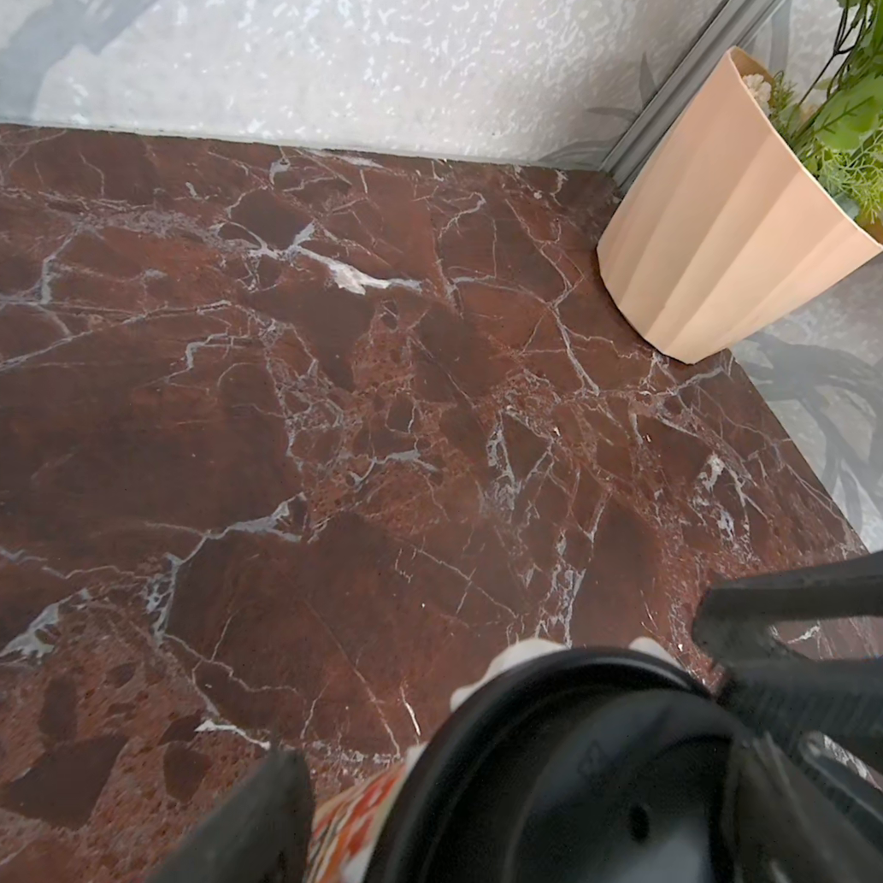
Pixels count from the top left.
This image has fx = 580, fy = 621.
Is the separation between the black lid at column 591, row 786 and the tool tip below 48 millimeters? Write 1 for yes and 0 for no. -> 1
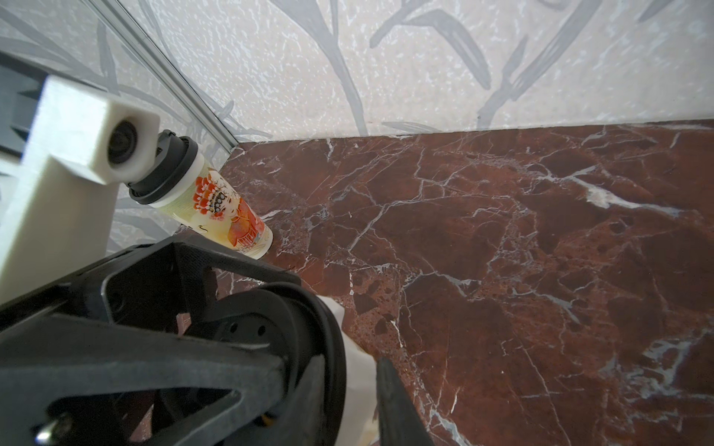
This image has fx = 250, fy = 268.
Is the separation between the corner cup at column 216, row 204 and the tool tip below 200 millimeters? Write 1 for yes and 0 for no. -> 0
